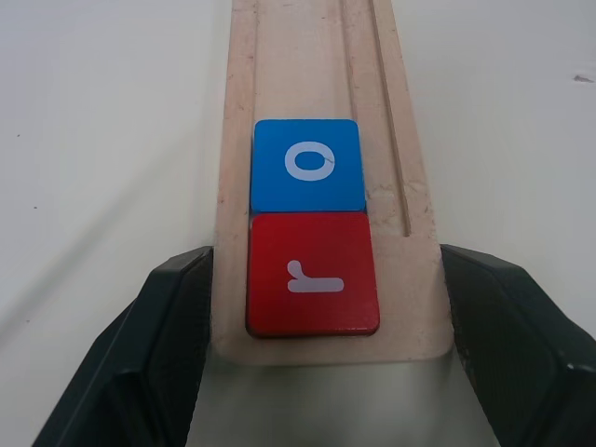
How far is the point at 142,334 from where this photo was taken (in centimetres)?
6.5

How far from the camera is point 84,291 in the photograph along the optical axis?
0.102 metres

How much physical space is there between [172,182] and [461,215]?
88 millimetres

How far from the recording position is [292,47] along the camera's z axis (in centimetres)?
13.5

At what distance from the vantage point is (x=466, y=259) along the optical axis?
90 millimetres

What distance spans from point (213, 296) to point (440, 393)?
61mm

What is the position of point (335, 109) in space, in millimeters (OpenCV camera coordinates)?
(13, -39, 123)

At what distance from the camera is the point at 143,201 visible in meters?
0.113

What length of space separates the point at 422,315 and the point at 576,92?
103 mm

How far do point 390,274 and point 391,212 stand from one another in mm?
18

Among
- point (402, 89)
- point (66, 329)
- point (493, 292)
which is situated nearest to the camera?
point (493, 292)

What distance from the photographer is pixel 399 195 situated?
10.8cm

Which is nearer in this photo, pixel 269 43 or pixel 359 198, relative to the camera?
pixel 359 198

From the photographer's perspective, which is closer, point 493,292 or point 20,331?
point 493,292

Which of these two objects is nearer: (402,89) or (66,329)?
(66,329)

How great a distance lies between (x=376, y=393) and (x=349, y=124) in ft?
0.246

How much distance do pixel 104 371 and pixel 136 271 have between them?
4.6cm

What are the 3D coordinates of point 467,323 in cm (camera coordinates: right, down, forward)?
(4.0, 2.3, 8.7)

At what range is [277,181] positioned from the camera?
103 millimetres

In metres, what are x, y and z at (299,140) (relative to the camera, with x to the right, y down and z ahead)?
(0.000, -0.025, 0.109)

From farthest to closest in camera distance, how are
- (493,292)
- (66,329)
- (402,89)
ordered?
(402,89) → (66,329) → (493,292)

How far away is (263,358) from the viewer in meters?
0.088

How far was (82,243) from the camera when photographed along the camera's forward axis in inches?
4.27
